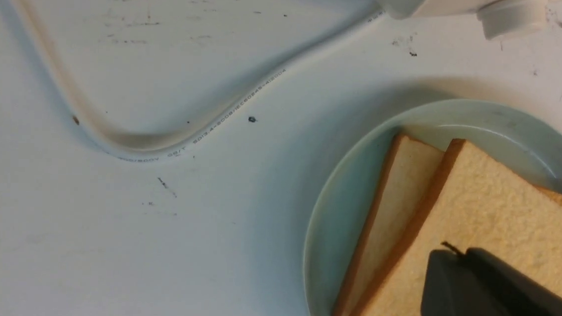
Looking at this photo, what's the depth of the top slice at column 504, row 217? Roughly is fine.
Maybe 0.23 metres.
Check whether the distance from the camera to the surface at column 330, row 102 exceeds 0.1 metres.
Yep.
What depth does the camera see the plate at column 330, row 222 at? Roughly is fine.
Roughly 0.26 metres from the viewpoint.
Calculate the distance from the top slice at column 504, row 217 to the surface at column 113, row 159. Roughly is fine.
Looks like 0.21 metres.
Say the depth of the surface at column 533, row 150. Roughly is fine.
Looks like 0.27 metres.
How far away does the surface at column 212, row 47 sit from the point where this was shot? Roughly is fine.
It's roughly 0.26 metres from the lens.
distance from camera to the surface at column 98, row 305? Roughly is fine.
0.25 metres, roughly.
